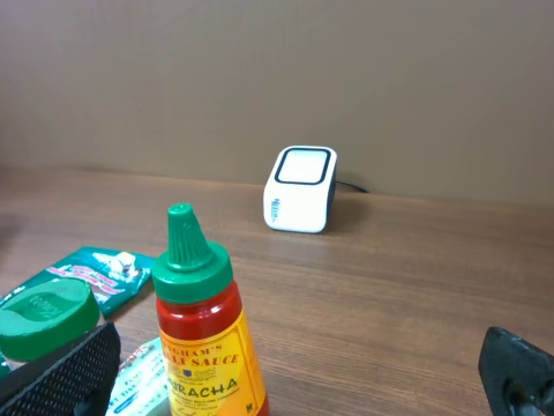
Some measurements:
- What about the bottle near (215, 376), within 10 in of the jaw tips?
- yes
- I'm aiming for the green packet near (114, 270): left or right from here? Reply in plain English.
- Left, as far as I can tell.
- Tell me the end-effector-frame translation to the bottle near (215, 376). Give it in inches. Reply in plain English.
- The hand-frame displacement from the fingertips to the bottle near (215, 376) is 1.8 in left, 3.6 in down and 2.8 in forward.
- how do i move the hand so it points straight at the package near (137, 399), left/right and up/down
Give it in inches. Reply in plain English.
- 4.4 in left and 6.1 in down, then it's aligned.
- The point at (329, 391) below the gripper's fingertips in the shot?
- Yes.
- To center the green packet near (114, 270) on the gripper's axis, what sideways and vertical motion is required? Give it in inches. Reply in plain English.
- To center the green packet near (114, 270) on the tool axis, the gripper moves 8.4 in left and 6.8 in down.
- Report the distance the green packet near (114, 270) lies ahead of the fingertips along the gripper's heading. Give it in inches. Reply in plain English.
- 11.1 in.
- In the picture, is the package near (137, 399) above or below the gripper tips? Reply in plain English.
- In the picture, the package near (137, 399) is below the gripper tips.
